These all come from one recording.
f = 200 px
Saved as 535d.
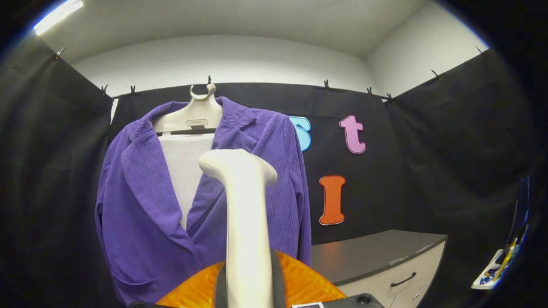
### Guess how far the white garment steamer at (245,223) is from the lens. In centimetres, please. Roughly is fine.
12

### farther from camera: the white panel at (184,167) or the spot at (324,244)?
spot at (324,244)

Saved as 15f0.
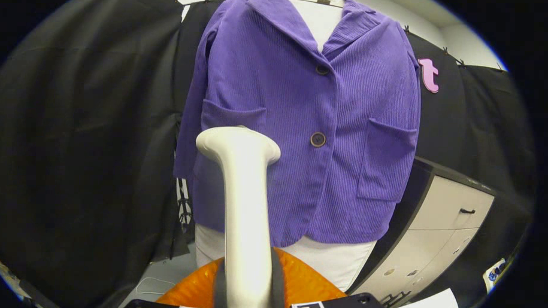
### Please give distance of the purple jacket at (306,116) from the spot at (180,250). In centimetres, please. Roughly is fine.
139

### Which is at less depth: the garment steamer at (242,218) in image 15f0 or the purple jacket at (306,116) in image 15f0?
garment steamer

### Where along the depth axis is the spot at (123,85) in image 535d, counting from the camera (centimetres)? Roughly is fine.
128

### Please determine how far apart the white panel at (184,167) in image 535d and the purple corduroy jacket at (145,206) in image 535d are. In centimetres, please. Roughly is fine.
11

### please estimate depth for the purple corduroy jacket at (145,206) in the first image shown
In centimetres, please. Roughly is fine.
26

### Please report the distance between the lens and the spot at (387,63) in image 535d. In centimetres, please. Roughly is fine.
175

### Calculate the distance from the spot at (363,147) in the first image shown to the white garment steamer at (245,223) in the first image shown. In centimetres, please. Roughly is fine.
119

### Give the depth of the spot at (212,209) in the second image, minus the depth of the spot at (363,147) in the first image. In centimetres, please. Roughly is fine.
-85

